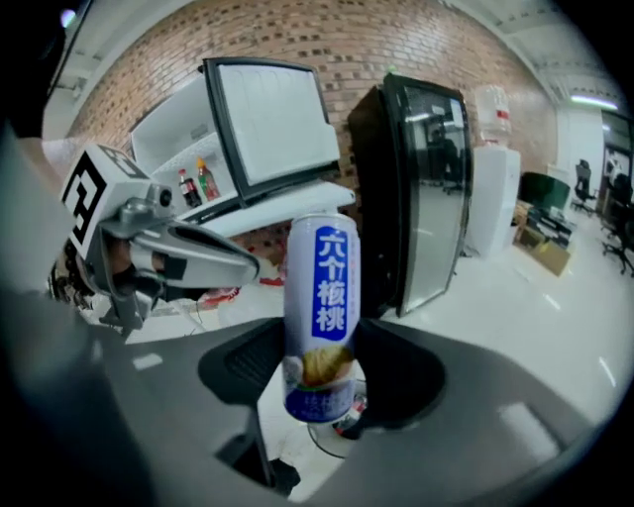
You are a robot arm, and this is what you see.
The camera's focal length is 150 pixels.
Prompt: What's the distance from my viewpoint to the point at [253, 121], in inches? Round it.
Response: Looks like 13 in.

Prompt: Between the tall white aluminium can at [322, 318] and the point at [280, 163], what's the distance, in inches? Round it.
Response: Approximately 17 in.

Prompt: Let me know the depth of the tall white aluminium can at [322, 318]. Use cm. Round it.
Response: That's 8 cm.

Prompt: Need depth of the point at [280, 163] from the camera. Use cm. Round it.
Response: Maybe 39 cm.

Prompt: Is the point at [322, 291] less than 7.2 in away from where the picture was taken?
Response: Yes.

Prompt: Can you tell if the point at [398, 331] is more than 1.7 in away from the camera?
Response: Yes.

